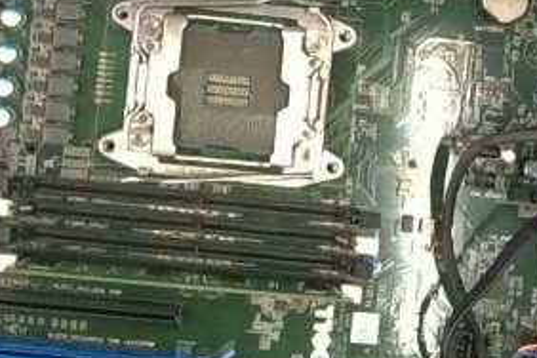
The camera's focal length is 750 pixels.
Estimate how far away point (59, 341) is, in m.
0.32
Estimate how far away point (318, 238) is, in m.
0.32
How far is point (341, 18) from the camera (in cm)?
32.2
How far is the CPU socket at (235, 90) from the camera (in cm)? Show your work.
Physical size ~ 8.4 cm
Endpoints: (128, 81), (327, 99)
Apparent size = sqrt((327 - 128)**2 + (99 - 81)**2) = 200 px
Distance = focal length * physical size / apparent size = 750 * 8.4 / 200 = 31.5 cm
